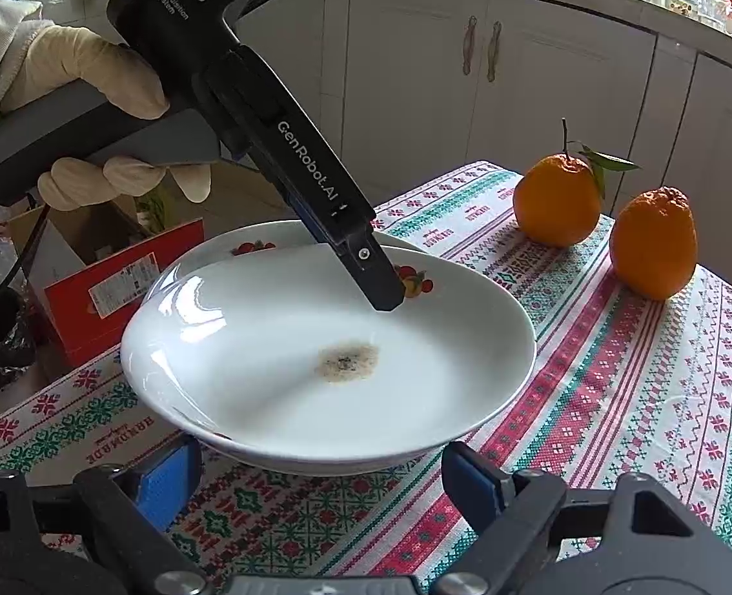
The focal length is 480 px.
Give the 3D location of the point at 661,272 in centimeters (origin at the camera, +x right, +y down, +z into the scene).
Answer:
(24.2, -2.4, 33.8)

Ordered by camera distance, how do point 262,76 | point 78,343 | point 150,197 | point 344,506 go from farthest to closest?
1. point 150,197
2. point 78,343
3. point 344,506
4. point 262,76

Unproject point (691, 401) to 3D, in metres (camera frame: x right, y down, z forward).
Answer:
(0.231, 0.067, 0.277)

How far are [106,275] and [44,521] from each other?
73.0cm

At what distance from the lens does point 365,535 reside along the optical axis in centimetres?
19.0

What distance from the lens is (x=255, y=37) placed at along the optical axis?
1307 mm

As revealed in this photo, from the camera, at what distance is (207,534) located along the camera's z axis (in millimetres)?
180

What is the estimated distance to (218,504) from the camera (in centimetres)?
19.3

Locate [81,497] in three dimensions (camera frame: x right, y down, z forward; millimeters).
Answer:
(-54, 38, 75)

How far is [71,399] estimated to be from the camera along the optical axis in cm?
22.3

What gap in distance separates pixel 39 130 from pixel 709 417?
42.8 cm

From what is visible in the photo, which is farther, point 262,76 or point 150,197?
point 150,197

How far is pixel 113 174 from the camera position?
192 millimetres

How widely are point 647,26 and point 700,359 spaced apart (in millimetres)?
759

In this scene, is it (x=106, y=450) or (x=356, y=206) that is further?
(x=106, y=450)

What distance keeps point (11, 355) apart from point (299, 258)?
2.311 ft

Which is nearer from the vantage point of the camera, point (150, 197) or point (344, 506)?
point (344, 506)

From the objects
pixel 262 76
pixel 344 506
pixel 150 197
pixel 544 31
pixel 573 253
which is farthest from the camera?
pixel 150 197

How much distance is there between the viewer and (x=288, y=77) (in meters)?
1.320

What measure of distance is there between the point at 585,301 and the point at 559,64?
77.0 centimetres

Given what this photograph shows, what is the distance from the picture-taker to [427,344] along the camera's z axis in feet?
0.618

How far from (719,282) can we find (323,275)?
0.449 metres

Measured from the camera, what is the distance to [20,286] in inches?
33.71
